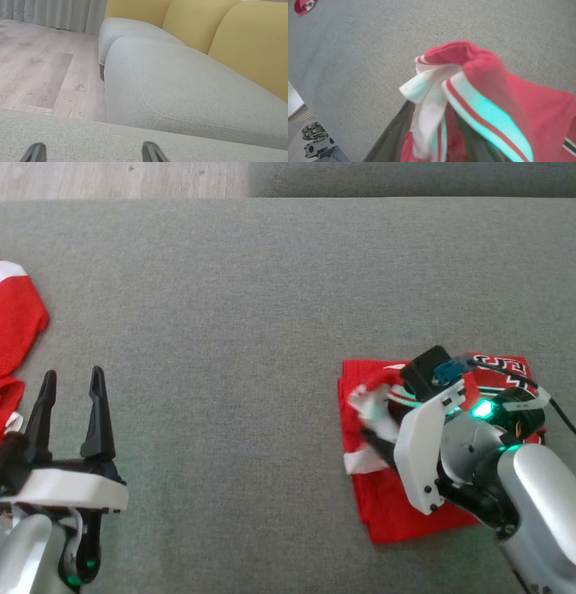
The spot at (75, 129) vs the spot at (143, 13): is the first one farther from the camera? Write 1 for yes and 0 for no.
0

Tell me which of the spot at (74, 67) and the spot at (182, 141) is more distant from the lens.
The spot at (74, 67)

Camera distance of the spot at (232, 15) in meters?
About 1.6 m

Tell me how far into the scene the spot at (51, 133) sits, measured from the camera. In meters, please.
About 0.3 m

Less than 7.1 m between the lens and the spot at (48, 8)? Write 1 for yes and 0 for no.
1

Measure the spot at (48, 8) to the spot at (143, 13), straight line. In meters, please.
About 1.4 m

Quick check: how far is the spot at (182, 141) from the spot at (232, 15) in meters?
About 1.3 m

